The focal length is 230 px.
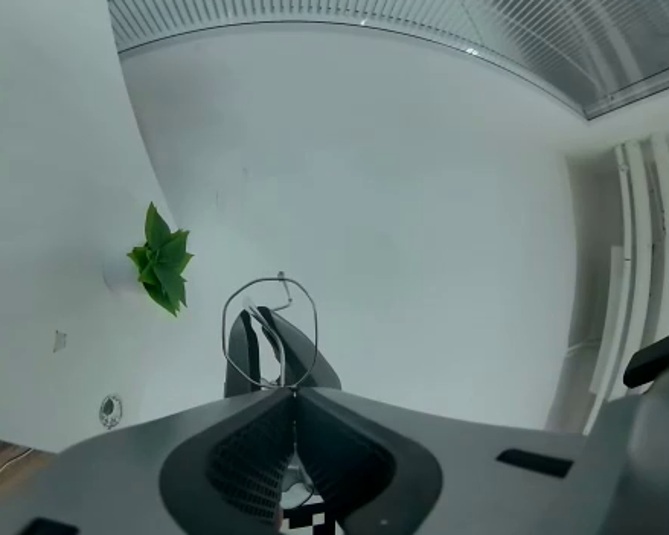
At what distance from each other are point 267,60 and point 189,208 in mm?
466

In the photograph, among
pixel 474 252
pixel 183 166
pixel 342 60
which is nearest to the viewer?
pixel 342 60

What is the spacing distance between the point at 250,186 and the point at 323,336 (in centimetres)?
50.3

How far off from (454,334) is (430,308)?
143mm

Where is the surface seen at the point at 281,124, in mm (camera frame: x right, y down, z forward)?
(-135, -391, 554)

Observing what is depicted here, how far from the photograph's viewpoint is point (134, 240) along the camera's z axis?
14.45 inches

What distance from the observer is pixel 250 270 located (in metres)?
0.656

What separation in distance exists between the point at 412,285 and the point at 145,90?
0.956 m

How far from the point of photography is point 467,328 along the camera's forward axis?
2.470 ft

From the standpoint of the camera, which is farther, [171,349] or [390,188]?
[390,188]

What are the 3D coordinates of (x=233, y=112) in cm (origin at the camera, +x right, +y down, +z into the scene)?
(-25.6, -42.0, 50.9)

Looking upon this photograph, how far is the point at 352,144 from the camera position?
2.028 ft

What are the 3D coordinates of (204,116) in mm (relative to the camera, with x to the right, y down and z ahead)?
(-339, -417, 500)

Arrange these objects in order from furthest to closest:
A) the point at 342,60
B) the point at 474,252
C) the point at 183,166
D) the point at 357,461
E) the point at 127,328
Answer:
the point at 474,252, the point at 183,166, the point at 342,60, the point at 127,328, the point at 357,461

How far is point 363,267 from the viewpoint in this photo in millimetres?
690

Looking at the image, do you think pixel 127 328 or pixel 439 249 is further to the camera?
pixel 439 249

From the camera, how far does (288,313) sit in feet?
2.260

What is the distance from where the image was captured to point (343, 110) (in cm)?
55.1

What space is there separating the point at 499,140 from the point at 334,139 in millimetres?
541

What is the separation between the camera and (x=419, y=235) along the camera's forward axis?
69.6 centimetres

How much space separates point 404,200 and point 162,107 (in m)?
0.746

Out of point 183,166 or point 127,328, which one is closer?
point 127,328

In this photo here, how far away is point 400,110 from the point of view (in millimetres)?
563
